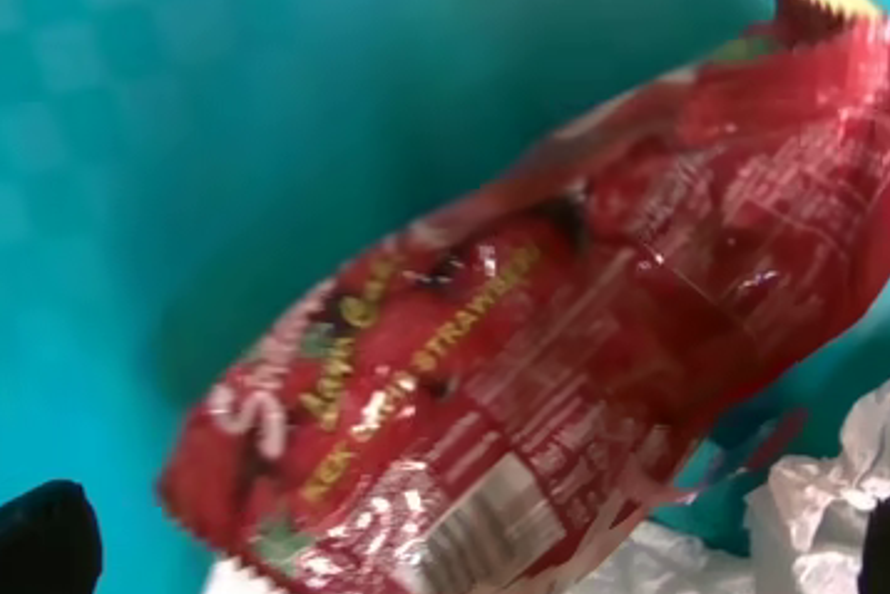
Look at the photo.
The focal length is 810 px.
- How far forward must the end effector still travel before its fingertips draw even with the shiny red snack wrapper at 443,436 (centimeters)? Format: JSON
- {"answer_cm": 1.7}
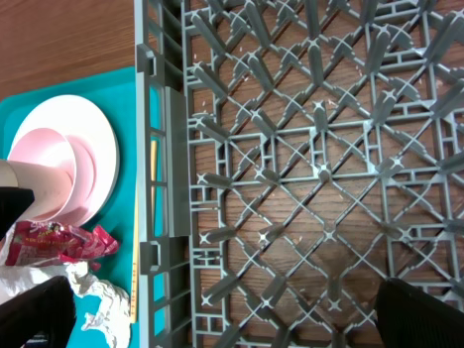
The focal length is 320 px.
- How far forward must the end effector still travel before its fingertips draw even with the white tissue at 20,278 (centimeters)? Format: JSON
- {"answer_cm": 21.9}
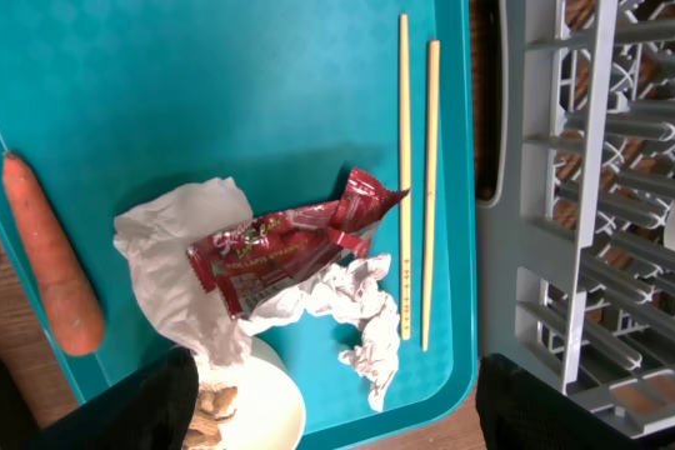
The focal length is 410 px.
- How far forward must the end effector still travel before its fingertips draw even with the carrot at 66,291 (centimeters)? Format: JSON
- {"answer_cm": 13.1}
